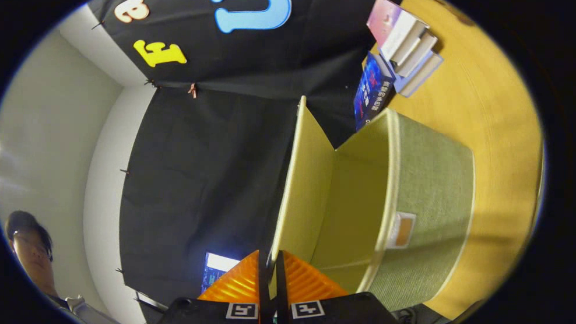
Comparing how far point x=249, y=105 and point x=169, y=224 are from the camera, the nearer is point x=169, y=224.
Point x=204, y=263 appears at a camera distance of 856 millimetres.
The range offset of point x=137, y=95 beyond point x=416, y=198 is 1304 millimetres.
Point x=197, y=79 appears at a camera distance of 1171 millimetres.
Point x=122, y=214 has a depth from the camera of 910 millimetres.
